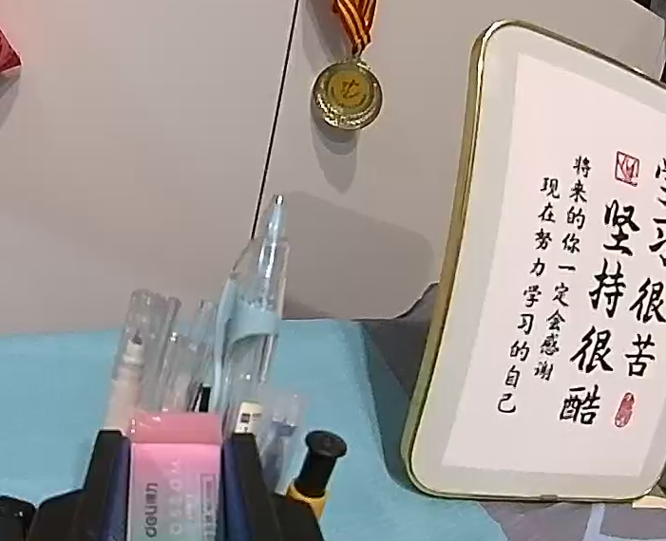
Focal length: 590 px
How far back from the lens is pixel (485,162)? [millimeters] Return JSON. Answer: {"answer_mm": 269}
How do pixel (576,299) and pixel (371,264) compare, which is closer to the camera? Return JSON. Answer: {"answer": "pixel (576,299)"}
I want to know how far pixel (456,240) is from the camera. [millimeters] Return JSON. Answer: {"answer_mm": 273}
Checking: how far is pixel (373,240) from my camera right now? [millimeters] Return JSON. Answer: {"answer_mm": 638}
need distance pixel (338,245) to pixel (485,162)
[millimeters] Return JSON. Answer: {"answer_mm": 360}
What distance separates pixel (338,245) from the camera? [millimeters] Return JSON. Answer: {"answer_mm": 622}
Camera distance of pixel (601,101)? [millimeters] Return JSON. Answer: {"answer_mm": 280}
How distant is pixel (456,240) from pixel (601,101)? [millimeters] Return JSON. Answer: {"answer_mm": 117}
